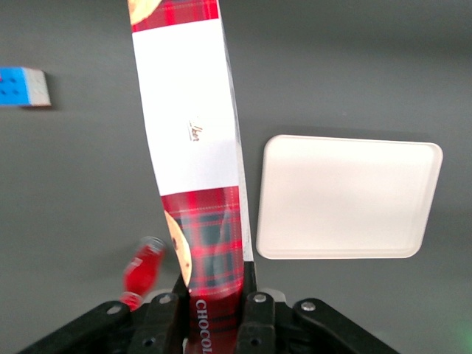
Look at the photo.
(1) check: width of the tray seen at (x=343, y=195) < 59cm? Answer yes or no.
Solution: yes
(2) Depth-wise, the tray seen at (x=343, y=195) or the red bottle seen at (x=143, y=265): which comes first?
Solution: the red bottle
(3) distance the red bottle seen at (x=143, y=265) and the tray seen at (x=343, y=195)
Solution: 420mm
